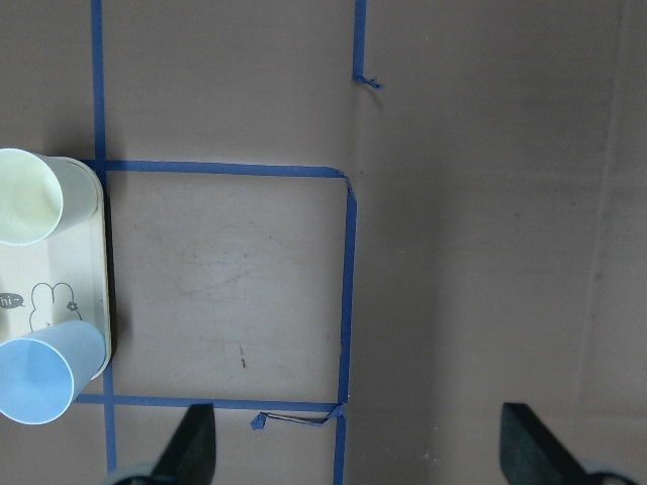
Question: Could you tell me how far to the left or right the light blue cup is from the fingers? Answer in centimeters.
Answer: Left: 28.5 centimetres

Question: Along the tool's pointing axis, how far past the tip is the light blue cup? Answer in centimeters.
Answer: 28.4 centimetres

